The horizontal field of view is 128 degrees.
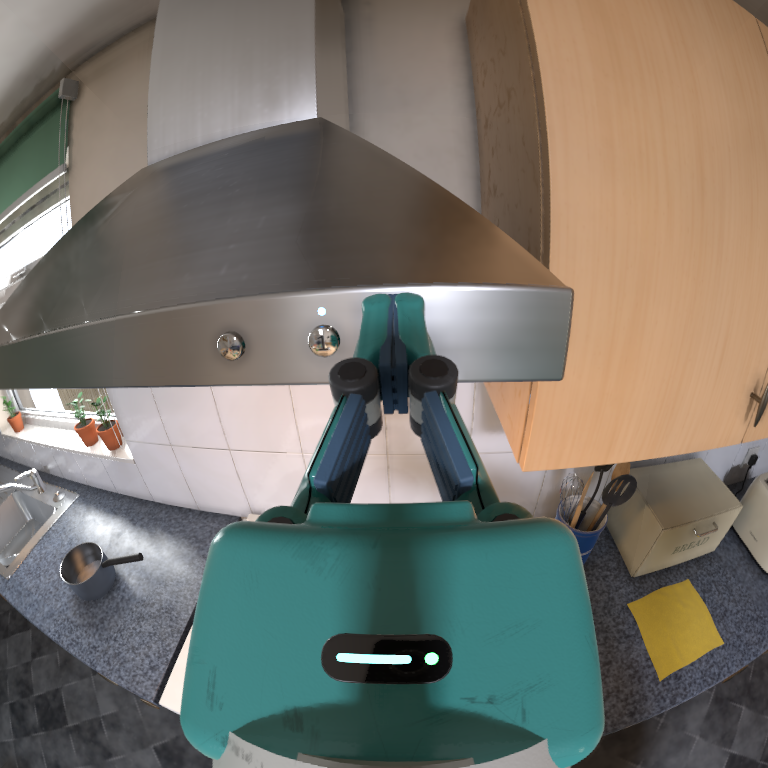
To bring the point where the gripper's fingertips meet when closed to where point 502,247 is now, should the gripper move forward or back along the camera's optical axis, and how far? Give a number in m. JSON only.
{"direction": "forward", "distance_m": 0.024}

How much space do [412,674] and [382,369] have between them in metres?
0.084

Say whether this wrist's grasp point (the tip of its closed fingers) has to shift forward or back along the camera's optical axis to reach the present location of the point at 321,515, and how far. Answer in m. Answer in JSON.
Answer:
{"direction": "back", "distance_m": 0.073}

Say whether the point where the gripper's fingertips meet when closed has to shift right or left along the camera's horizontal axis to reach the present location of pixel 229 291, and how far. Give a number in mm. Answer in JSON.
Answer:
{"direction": "left", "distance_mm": 83}

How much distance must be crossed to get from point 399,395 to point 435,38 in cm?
70.0

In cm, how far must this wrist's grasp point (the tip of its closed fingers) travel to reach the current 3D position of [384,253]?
5.4

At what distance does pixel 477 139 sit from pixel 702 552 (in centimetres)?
112.8

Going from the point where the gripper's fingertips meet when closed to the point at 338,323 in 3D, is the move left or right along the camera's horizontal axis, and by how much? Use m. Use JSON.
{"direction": "left", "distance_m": 0.025}

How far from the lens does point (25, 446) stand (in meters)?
0.964

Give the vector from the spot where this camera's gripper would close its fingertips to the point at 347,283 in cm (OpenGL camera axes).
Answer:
(-2.1, 2.8, -1.9)

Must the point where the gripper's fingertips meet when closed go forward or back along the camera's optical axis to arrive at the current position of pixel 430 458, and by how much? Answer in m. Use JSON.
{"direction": "back", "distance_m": 0.033}

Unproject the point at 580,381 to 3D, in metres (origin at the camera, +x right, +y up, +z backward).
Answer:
(0.210, 0.003, -0.328)

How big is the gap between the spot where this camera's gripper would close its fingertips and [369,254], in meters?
0.055

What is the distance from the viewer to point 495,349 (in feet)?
0.513

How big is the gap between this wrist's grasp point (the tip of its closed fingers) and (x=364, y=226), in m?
0.080

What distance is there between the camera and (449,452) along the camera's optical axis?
0.267ft

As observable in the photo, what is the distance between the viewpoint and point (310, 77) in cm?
28.1

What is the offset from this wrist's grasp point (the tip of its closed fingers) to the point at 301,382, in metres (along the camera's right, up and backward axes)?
(-0.046, -0.018, -0.036)

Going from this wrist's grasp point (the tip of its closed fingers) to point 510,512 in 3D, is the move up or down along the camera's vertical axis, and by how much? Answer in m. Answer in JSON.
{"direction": "down", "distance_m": 0.046}

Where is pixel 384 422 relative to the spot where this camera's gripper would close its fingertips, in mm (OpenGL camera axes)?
(-3, -100, -595)
